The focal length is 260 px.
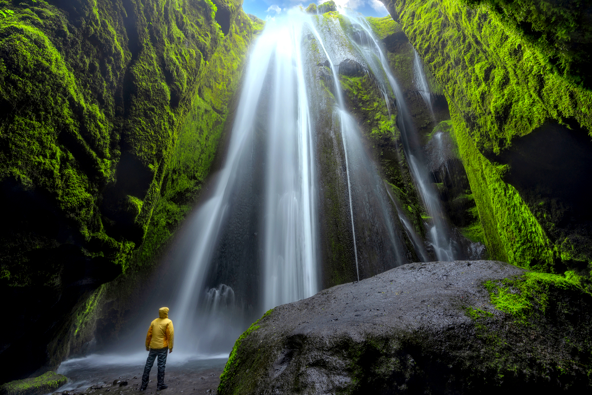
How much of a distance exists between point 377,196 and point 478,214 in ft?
11.3

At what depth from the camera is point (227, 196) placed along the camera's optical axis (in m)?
10.9

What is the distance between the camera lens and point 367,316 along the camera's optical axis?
254 cm

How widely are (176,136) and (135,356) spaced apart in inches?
271

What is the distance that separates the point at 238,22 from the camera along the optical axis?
15836 mm

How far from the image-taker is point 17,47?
3.51 m

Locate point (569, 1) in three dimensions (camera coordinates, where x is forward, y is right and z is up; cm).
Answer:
(260, 274, 196)

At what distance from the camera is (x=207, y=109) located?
11.2 meters

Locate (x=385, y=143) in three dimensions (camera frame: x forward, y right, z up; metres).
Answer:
(11.12, 3.81, 2.31)

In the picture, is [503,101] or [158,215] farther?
[158,215]

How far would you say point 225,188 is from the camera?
434 inches

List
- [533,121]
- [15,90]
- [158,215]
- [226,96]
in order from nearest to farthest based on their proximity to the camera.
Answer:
[15,90] < [533,121] < [158,215] < [226,96]

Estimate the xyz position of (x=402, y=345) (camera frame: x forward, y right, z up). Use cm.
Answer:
(204, 83, -116)

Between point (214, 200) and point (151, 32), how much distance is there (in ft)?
19.2

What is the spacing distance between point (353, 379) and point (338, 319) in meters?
0.75

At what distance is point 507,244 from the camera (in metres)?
6.33

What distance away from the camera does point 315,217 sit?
8.88m

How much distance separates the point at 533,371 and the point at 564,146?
14.9 feet

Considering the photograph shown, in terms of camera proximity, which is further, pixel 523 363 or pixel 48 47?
pixel 48 47

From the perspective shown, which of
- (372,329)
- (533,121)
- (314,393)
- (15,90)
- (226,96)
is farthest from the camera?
(226,96)

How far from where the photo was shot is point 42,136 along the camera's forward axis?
3797mm

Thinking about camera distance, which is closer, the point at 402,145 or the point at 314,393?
the point at 314,393

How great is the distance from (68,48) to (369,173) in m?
8.42
